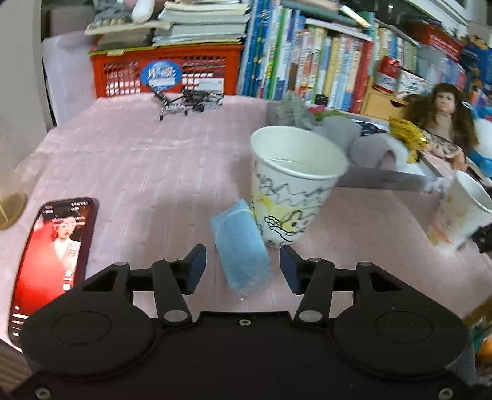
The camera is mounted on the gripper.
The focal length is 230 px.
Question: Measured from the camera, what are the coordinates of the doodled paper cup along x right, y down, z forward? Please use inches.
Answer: (1.3, -0.1, 6.0)

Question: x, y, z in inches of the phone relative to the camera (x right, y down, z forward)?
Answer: (-6.7, 2.2, 5.8)

